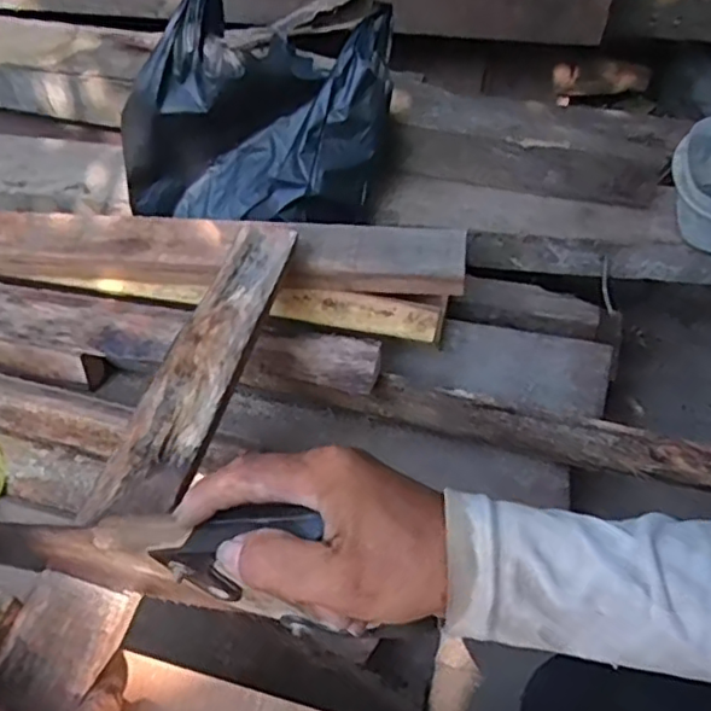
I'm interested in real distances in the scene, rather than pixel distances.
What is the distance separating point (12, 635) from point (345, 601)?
26.2 centimetres

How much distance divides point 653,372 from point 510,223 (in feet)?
1.071

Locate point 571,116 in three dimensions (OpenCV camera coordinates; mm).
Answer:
(321, -355, 1058)

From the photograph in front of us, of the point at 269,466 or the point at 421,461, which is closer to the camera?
the point at 269,466

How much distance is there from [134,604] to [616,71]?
1.168 meters

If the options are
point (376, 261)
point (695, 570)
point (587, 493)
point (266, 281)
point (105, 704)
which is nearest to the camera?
point (695, 570)

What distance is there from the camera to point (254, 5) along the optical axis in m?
0.981

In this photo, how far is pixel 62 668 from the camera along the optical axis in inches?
17.30

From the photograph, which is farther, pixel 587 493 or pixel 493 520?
pixel 587 493

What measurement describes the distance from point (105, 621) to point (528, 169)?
65.9 cm

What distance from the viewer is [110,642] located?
1.498 ft

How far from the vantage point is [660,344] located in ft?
3.385

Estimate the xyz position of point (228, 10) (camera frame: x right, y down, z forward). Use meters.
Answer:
(-0.175, -0.477, 0.991)

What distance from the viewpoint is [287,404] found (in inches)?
33.13

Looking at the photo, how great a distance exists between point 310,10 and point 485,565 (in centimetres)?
86.0

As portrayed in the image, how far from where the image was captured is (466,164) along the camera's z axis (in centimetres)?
86.5

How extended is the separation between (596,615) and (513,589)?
3.9 centimetres

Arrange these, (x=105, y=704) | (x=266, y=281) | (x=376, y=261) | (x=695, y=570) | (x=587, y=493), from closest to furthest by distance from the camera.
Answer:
1. (x=695, y=570)
2. (x=105, y=704)
3. (x=266, y=281)
4. (x=376, y=261)
5. (x=587, y=493)

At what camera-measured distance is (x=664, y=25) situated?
107.9 centimetres

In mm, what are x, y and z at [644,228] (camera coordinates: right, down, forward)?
(335, -147, 827)

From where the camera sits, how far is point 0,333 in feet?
2.628

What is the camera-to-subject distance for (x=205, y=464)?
26.98 inches
